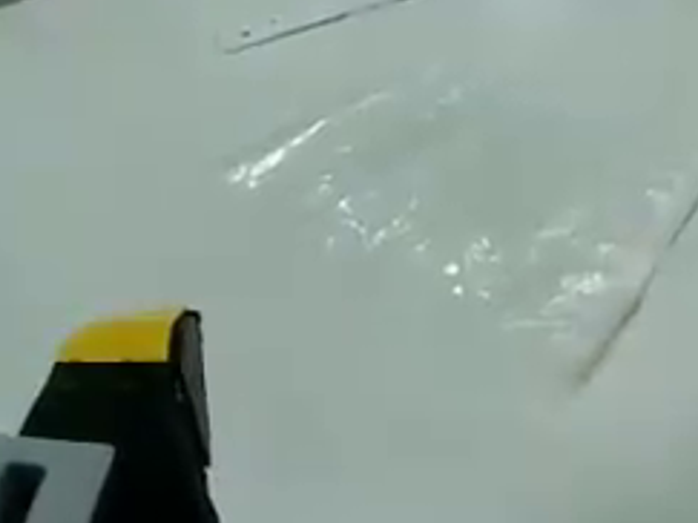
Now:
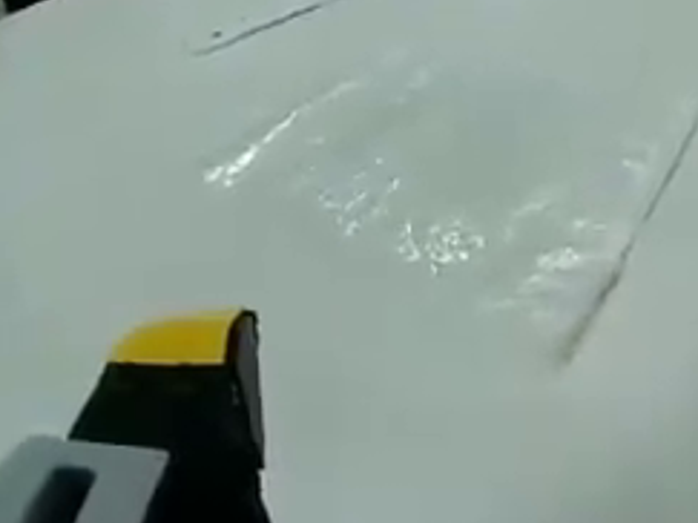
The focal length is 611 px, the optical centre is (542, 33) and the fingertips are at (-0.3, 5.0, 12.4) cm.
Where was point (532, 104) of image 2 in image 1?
[561, 129]
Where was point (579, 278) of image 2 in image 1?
[601, 303]
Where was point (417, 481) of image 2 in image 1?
[428, 494]
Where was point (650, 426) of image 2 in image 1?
[666, 449]
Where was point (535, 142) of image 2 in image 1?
[562, 166]
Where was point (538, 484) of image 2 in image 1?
[551, 501]
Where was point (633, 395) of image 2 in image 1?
[650, 418]
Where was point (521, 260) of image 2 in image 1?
[544, 281]
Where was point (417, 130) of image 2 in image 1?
[445, 146]
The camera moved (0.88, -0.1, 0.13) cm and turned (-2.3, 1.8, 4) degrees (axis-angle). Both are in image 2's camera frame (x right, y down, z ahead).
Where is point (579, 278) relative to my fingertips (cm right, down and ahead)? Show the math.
Match in image 1: (601, 303)
Lens distortion: too large to triangulate
Depth ≈ 22.7 cm
Right of the camera ≈ 1.5 cm
Down from the camera ≈ 9.6 cm
From the fingertips = (right, down, depth) - fingertips = (1.5, 9.6, 22.7) - (-0.3, 5.0, 12.4) = (1.8, 4.6, 10.3) cm
Between the fingers? no
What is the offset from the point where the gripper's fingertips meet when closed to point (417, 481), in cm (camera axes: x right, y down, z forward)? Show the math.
Match in image 1: (428, 494)
Lens distortion: too large to triangulate
Depth ≈ 14.8 cm
Right of the camera ≈ -3.8 cm
Down from the camera ≈ 13.8 cm
From the fingertips = (right, down, depth) - fingertips = (-3.8, 13.8, 14.8) - (-0.3, 5.0, 12.4) = (-3.5, 8.8, 2.4) cm
Between the fingers? no
